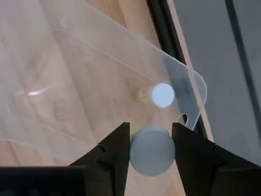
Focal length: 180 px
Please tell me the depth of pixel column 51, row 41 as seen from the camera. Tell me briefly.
Looks like 22.4 centimetres.
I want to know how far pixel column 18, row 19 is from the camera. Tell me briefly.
Looks like 21.4 centimetres.
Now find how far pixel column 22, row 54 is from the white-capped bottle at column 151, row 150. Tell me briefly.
My estimate is 20.6 centimetres.
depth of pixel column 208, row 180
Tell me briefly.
Its depth is about 6.2 centimetres.
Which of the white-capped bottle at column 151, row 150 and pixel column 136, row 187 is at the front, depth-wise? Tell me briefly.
Looks like the white-capped bottle at column 151, row 150.
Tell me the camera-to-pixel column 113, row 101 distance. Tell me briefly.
I'd say 24.5 centimetres.
